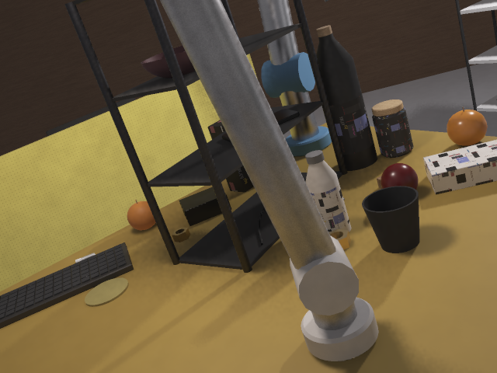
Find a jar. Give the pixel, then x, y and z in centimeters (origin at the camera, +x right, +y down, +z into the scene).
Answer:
(392,128), at (30.9, -12.4, 116.9)

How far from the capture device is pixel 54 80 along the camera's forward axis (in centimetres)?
514.4

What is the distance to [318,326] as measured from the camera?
0.685 meters

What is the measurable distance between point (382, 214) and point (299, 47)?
3.938 metres

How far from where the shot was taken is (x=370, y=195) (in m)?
0.879

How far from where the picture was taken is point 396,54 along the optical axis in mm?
4424

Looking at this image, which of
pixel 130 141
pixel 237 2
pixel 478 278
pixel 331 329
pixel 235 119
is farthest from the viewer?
pixel 237 2

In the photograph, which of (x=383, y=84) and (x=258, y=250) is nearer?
(x=258, y=250)

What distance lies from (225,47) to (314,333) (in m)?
0.362

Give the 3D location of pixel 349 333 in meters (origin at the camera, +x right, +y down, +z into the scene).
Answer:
(0.122, 0.177, 0.656)

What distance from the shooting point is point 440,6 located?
4213 mm

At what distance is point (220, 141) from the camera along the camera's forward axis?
1.112 meters

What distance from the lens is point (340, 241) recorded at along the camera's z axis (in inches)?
35.55

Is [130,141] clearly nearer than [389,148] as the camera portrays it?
Yes

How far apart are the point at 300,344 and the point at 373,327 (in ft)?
0.340

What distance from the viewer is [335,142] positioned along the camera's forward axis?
1.177 m

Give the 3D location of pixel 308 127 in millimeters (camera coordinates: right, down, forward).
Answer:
(154, -150, 1393)

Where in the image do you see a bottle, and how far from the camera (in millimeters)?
(326, 192), 921 millimeters

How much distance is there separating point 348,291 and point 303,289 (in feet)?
0.176
